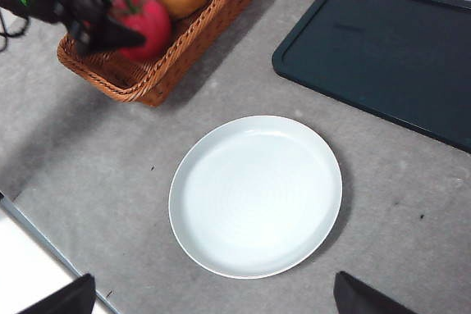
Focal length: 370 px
the tomato at (147, 29) left-right relation to gripper	left
the basket at (152, 82) in-plane end effector correction (cm; use signs: + is right and down)	[-7.4, -3.9]
the tomato at (147, 29) approach depth from the jaw tips (cm)	40.2
forward end effector travel left to the basket at (152, 82) (cm)	34.9
